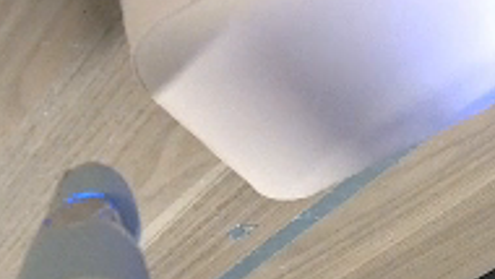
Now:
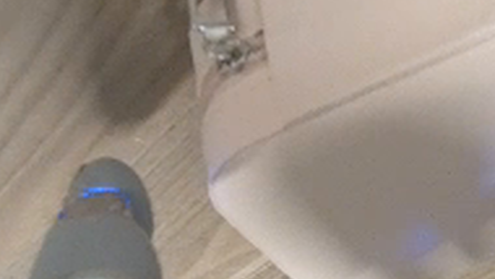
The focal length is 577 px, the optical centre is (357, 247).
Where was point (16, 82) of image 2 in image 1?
out of view
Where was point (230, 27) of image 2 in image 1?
out of view
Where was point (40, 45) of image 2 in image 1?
out of view
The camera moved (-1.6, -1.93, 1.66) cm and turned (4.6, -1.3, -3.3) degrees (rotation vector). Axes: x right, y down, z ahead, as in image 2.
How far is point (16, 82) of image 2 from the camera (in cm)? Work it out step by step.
Match in image 1: out of view, so can't triangulate
Depth by eye ≈ 14.6 cm
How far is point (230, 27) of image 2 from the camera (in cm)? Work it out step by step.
Match in image 1: out of view, so can't triangulate
Depth by eye ≈ 12.5 cm
